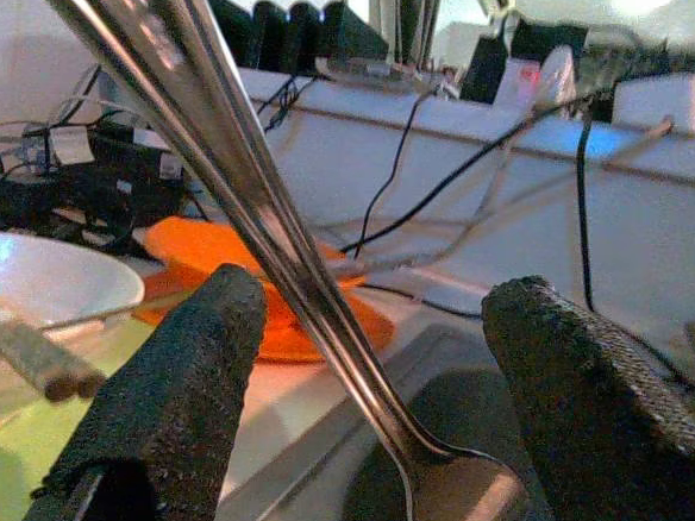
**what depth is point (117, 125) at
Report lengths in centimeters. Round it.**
64 cm

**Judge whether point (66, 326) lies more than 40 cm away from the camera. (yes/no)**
no

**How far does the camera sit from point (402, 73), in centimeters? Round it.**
49 cm

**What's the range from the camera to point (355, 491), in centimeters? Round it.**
24 cm

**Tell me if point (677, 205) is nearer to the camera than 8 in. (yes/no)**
no

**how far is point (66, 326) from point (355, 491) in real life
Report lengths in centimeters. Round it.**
15 cm

